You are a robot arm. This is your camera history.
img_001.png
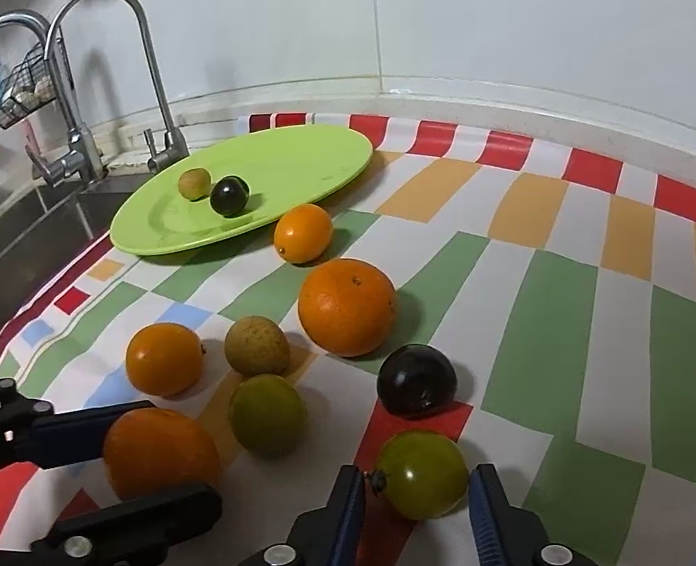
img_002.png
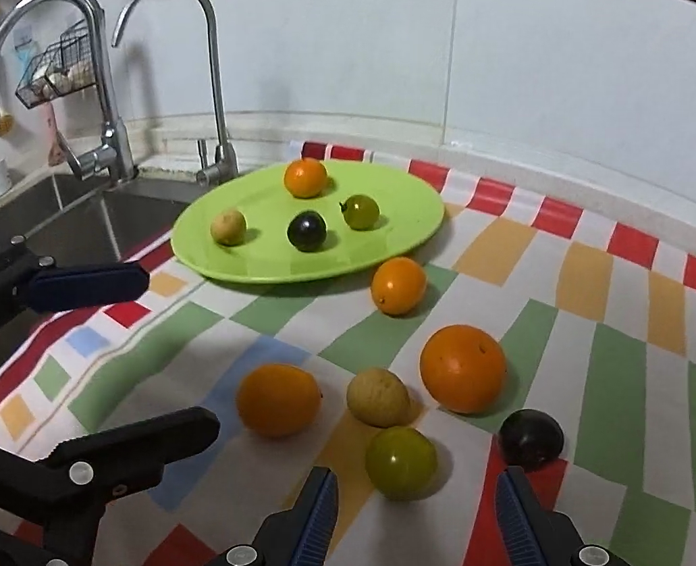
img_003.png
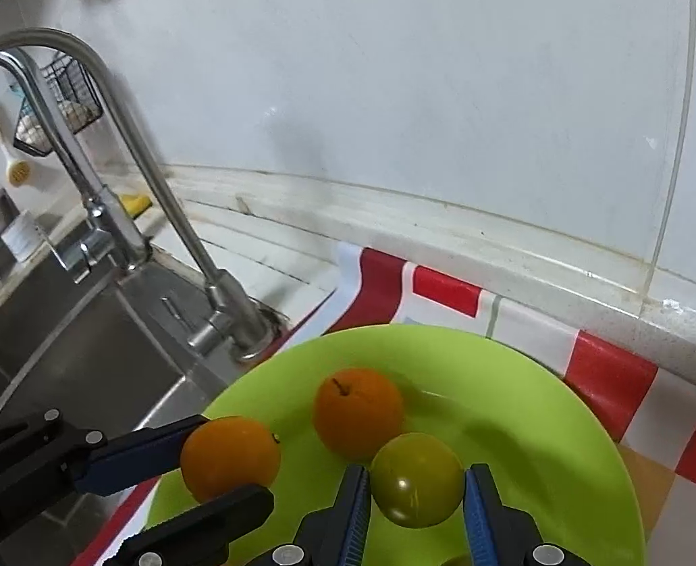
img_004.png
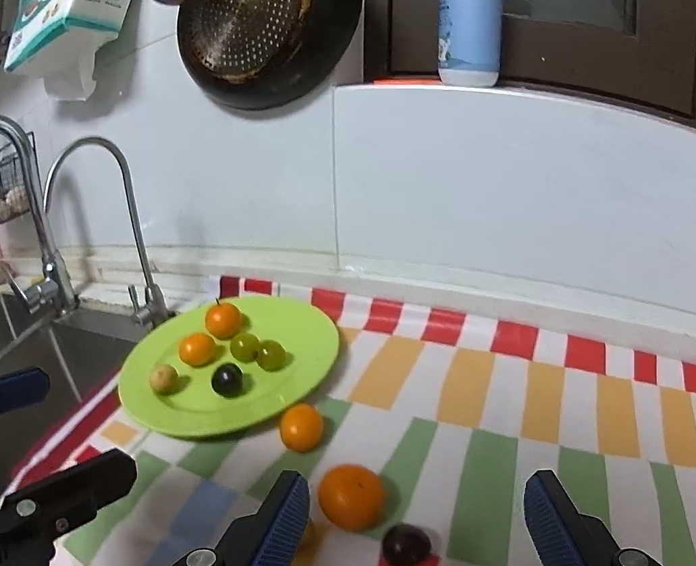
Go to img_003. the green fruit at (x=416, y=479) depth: 10.3 centimetres
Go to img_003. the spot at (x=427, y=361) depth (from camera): 19.3 centimetres
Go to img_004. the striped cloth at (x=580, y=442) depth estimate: 26.3 centimetres
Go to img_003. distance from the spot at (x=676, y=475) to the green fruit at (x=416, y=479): 12.8 centimetres
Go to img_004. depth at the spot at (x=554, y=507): 7.9 centimetres
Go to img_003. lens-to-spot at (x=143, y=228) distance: 50.3 centimetres
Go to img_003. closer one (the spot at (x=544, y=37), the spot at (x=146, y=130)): the spot at (x=544, y=37)
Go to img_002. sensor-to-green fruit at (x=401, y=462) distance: 14.2 centimetres
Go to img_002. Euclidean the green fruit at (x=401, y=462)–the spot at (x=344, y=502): 3.1 centimetres
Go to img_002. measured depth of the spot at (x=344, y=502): 14.8 centimetres
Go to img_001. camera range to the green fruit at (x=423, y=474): 10.4 centimetres
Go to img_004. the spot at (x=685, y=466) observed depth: 22.0 centimetres
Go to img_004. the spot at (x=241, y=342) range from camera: 38.0 centimetres
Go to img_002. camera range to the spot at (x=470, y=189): 37.8 centimetres
